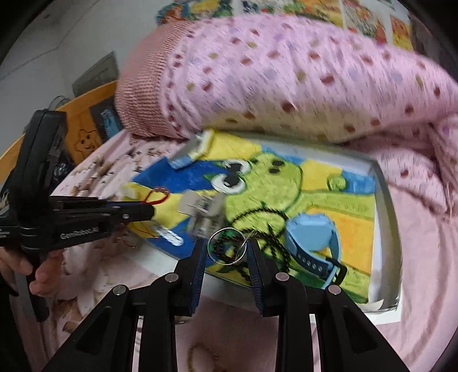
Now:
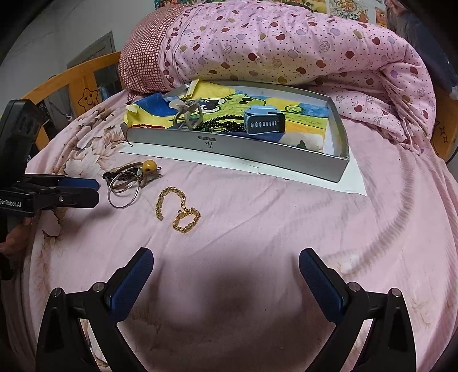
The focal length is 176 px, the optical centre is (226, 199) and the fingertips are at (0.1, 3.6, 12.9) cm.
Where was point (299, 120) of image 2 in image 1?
[345, 207]
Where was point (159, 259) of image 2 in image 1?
out of view
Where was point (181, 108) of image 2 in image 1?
[195, 212]
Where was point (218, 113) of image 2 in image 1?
[245, 196]
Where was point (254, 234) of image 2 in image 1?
out of view
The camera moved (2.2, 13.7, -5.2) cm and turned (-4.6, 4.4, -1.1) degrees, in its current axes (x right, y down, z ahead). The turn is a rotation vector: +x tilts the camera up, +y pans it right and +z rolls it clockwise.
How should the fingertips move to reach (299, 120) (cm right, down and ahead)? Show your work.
Same point in image 1: (345, 207)
Lens distortion: too large to triangulate
Depth by eye ≈ 27.0 cm
Right of the camera ≈ 13.0 cm
Down from the camera ≈ -13.9 cm
From the fingertips = (right, down, depth) - fingertips = (13.0, -13.9, 27.0) - (0.1, 3.6, 12.9) = (12.9, -17.5, 14.1) cm
If I closed now, would that point be between the fingertips? no
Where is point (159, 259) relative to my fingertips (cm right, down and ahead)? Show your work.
Same point in image 1: out of view, so can't triangulate
Depth by eye ≈ 13.1 cm
Right of the camera ≈ -5.5 cm
Down from the camera ≈ 5.0 cm
From the fingertips = (right, down, depth) - fingertips = (-5.5, 5.0, 13.1) - (0.1, 3.6, 12.9) = (-5.6, 1.4, 0.2) cm
If I closed now, would that point be between the fingertips? no
